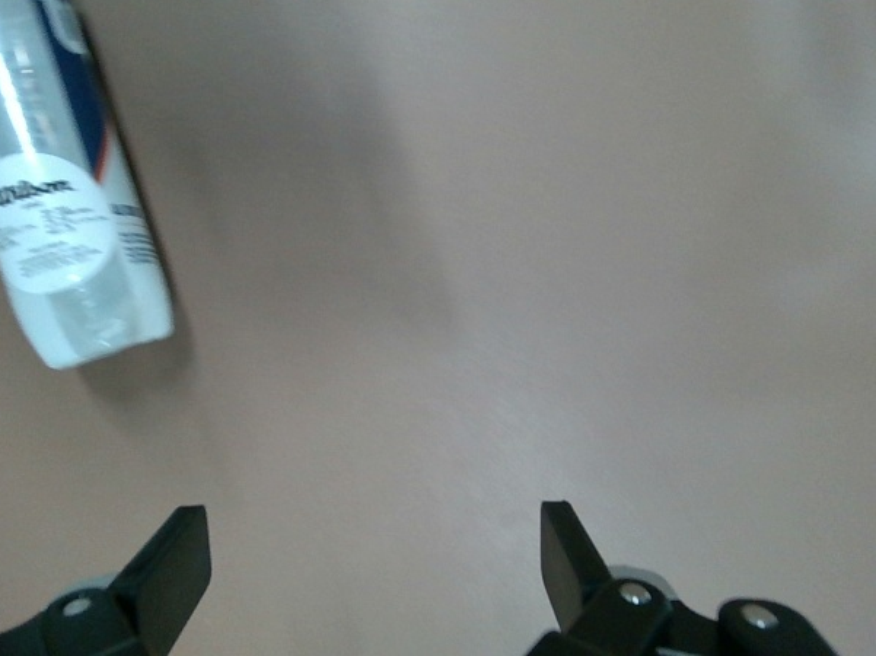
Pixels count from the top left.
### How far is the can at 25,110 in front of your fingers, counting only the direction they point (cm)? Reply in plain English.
In the gripper's forward direction, the gap from the tips to the can at 25,110 measures 12.9 cm.

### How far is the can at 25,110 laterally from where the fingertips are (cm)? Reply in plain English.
Lining my fingers up with the can at 25,110 takes a sideways move of 17.8 cm to the left.

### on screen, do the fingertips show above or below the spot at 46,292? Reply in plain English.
The fingertips appear below the spot at 46,292 in the image.

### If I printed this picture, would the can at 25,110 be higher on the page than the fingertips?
Yes.

